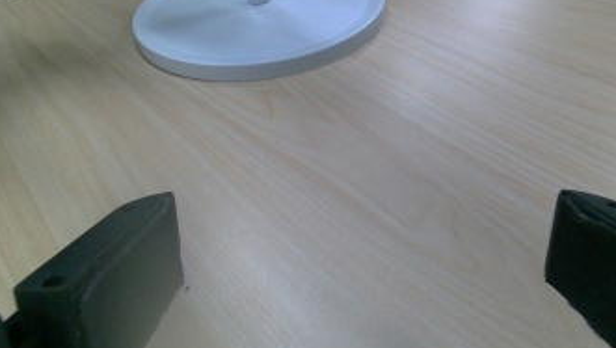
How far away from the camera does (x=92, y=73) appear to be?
306 mm

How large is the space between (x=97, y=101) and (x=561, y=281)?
286 millimetres

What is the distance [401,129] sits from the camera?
22.9 centimetres

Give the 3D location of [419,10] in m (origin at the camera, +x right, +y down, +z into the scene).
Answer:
(0.092, -0.134, 0.328)

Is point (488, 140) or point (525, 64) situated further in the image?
point (525, 64)

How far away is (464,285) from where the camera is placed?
159 mm

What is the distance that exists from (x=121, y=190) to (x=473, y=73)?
22.3cm

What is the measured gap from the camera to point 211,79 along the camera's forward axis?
0.918 ft

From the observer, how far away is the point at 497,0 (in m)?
0.329

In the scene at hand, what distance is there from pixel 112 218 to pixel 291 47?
225mm

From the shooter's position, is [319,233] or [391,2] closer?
[319,233]

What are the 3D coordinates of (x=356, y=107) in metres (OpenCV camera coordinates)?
(0.030, -0.041, 0.246)

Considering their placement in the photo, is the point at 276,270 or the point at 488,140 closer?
the point at 276,270

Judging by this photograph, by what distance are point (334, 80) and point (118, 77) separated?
0.514 ft

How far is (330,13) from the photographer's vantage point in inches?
12.25

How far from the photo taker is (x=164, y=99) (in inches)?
10.71

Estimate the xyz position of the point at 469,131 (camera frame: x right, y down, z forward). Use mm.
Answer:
(90, -24, 222)

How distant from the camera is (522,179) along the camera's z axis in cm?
19.4

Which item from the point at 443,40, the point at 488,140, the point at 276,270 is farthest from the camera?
the point at 443,40

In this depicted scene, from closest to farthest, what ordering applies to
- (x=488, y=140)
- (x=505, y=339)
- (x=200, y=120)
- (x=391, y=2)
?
(x=505, y=339)
(x=488, y=140)
(x=200, y=120)
(x=391, y=2)

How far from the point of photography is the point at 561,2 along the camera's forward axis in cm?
31.8

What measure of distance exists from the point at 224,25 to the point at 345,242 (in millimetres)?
216

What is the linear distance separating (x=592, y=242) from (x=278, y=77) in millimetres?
230
